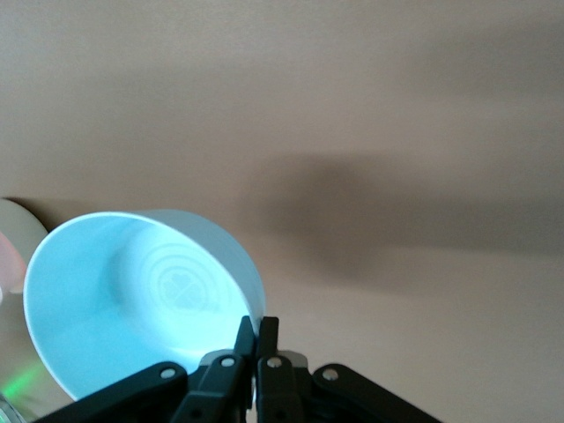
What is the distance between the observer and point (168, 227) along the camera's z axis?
0.449 ft

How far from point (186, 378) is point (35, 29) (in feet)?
1.02

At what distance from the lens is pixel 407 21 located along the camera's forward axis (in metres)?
0.20

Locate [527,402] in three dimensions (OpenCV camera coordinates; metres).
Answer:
(0.218, 0.170, 0.303)

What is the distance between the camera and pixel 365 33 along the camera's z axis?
205mm

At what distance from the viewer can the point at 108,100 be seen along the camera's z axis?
28.7 centimetres

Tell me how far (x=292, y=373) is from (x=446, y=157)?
17.8 centimetres

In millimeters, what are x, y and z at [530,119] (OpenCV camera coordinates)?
(146, -55, 200)

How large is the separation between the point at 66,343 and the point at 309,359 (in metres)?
0.26

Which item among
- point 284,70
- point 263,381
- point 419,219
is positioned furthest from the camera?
point 419,219

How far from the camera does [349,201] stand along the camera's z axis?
0.26 m

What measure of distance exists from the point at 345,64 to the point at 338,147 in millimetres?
55

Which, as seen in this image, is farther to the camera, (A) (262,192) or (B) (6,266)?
(B) (6,266)

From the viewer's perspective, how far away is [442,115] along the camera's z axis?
214 mm

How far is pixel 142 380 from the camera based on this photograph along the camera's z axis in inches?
4.17

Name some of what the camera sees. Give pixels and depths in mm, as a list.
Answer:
- blue bowl [132,292]: 197 mm

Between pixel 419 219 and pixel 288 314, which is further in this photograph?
pixel 288 314

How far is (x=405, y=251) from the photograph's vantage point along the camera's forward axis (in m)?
0.27
